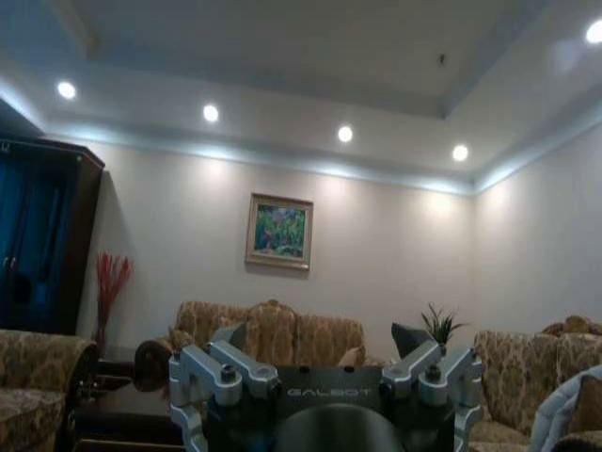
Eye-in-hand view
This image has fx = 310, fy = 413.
(1) Say the depth of point (137, 155). Answer in a sentence.
Solution: Point (137, 155) sits about 374 centimeters away.
(2) Say the depth of point (580, 309). Tell me briefly.
Solution: Maybe 254 centimeters.
(3) What's the camera depth reading for point (23, 191)? Tell me briefly.
Solution: 317 centimeters, roughly.
